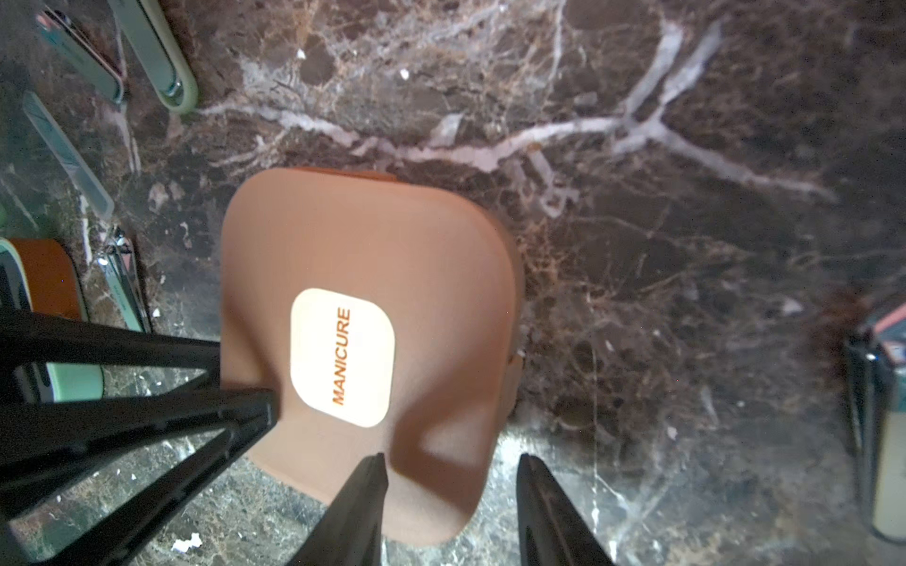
### Turned a quarter turn counterclockwise, would the slim grey nail file at (x=99, y=205) sit above the cream rounded label at (x=341, y=328) in the picture?
No.

### Suppose a toss meant for the slim grey nail file at (x=99, y=205) hit the cream rounded label at (x=341, y=328) instead. Did it go wide to the left or right of the target, as seen by the camera?
Right.

### If rows were numbered upward starting from the bottom edge, which of the cream rounded label at (x=341, y=328) or the slim grey nail file at (x=99, y=205) would be in a higher-numbered row?
The slim grey nail file.

